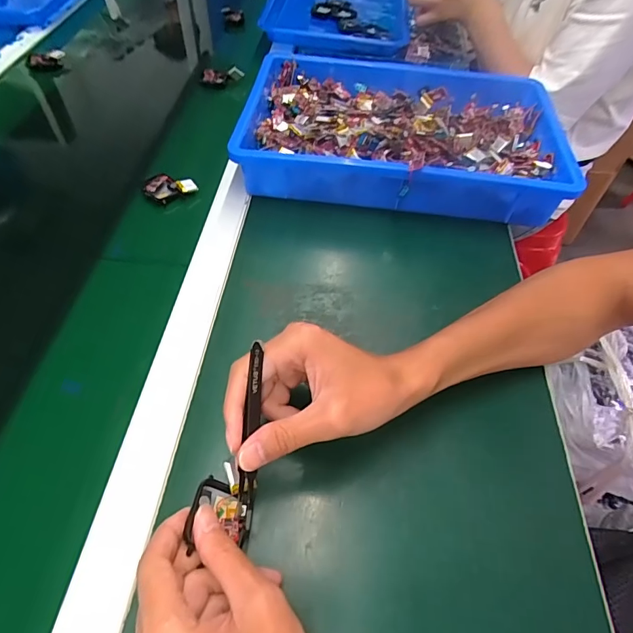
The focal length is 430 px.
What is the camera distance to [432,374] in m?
0.30

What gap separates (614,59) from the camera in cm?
62.4

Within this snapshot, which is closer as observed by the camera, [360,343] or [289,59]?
[360,343]

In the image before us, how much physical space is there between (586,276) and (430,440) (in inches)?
7.55

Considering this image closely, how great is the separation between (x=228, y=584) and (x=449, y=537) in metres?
0.15

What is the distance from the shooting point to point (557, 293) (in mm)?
360

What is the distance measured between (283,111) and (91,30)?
869 mm

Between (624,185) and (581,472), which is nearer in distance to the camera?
(581,472)

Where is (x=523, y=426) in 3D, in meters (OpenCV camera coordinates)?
(0.164, 0.088, 0.343)

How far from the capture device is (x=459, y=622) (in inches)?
10.34

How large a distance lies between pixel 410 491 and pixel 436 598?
6.7 cm

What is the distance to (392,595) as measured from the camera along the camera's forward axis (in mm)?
271

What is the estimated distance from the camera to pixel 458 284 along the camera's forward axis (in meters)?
0.44

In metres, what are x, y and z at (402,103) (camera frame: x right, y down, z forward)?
(0.102, -0.254, 0.523)

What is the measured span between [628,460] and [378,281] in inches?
19.40

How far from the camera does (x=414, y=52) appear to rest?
727mm

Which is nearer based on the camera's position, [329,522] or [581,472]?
[329,522]

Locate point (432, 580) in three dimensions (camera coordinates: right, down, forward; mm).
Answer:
(76, 173, 277)

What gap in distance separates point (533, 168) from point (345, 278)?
25.1cm

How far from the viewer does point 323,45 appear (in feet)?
2.31

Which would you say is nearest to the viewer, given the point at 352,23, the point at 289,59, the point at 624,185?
the point at 289,59

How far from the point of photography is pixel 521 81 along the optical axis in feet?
1.87

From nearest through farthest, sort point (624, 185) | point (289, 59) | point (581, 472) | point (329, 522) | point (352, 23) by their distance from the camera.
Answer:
1. point (329, 522)
2. point (289, 59)
3. point (581, 472)
4. point (352, 23)
5. point (624, 185)
